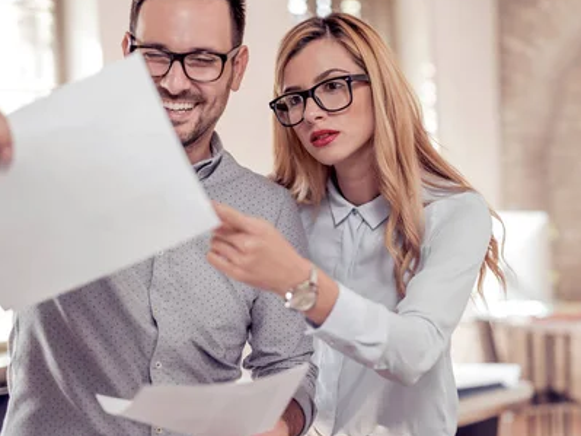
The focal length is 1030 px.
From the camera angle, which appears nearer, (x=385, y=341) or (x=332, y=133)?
(x=385, y=341)

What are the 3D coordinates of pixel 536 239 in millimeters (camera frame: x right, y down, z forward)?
(1275, 113, 5275)

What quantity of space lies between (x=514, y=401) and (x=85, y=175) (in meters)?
2.26

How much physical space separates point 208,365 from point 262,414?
0.95 ft

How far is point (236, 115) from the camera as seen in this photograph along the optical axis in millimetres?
4957

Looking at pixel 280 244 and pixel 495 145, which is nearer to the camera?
pixel 280 244

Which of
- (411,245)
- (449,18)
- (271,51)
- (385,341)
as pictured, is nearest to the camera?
(385,341)

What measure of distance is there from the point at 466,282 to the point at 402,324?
0.69ft

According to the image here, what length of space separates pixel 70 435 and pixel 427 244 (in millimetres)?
621

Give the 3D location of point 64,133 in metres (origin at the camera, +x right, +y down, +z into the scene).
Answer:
(-0.23, -0.09, 1.05)

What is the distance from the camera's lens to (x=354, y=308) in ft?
4.31

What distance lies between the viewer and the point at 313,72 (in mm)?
1691

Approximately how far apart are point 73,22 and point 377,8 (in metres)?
2.55

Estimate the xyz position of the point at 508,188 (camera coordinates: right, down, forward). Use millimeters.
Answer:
(1536, -205, 7172)

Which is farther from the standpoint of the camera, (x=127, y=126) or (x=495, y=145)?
(x=495, y=145)

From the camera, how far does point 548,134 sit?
7.39m

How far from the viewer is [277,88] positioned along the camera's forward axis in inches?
69.4

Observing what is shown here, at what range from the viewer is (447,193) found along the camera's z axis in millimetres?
1702

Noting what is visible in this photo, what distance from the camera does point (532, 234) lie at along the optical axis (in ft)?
17.3

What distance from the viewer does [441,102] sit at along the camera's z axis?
666 cm

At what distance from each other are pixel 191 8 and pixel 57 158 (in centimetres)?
47

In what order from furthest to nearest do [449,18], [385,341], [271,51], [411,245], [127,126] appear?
[449,18], [271,51], [411,245], [385,341], [127,126]

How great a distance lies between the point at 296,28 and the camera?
175cm
